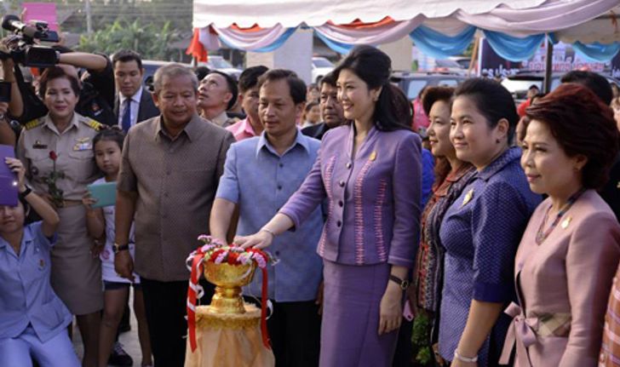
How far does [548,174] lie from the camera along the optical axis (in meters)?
2.39

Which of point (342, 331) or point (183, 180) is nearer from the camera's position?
point (342, 331)

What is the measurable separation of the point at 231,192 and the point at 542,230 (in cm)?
171

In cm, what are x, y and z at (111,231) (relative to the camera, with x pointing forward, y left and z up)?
(486, 117, -28)

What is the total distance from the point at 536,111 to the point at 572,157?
0.56 ft

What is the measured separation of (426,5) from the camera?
732 cm

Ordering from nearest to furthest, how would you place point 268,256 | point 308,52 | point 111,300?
point 268,256 < point 111,300 < point 308,52

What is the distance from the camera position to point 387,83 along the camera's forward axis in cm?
342

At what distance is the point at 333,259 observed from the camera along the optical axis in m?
3.39

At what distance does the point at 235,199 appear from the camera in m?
3.80

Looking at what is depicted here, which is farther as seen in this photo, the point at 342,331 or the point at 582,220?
the point at 342,331

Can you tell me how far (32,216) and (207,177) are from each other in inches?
46.8

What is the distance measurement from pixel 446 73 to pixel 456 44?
901cm

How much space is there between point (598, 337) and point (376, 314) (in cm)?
121

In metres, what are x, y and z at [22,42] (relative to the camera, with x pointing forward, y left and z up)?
(4.71, 1.65, 0.81)

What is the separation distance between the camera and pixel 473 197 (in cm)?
276

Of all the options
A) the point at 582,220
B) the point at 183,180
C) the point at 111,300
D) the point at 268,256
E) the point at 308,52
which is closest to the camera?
the point at 582,220

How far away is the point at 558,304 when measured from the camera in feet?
7.65

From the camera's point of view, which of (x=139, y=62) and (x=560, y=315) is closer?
(x=560, y=315)

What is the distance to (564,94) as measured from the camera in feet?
7.88

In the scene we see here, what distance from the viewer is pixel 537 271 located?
233 centimetres

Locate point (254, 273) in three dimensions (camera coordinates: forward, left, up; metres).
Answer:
(3.26, 0.22, -0.36)

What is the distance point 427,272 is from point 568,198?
3.14 ft
